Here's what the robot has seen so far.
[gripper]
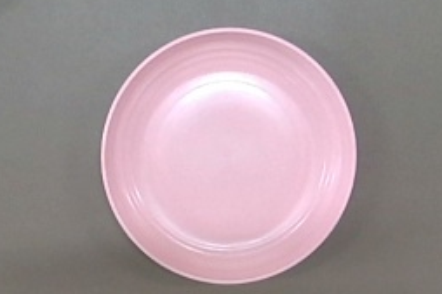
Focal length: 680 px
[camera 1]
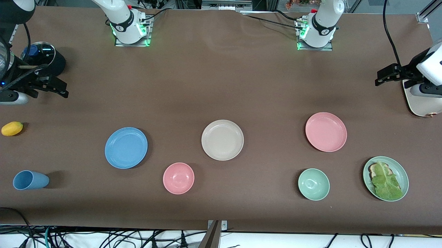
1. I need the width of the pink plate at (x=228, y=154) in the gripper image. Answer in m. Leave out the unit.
0.197
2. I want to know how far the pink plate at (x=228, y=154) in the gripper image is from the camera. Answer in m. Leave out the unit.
0.541
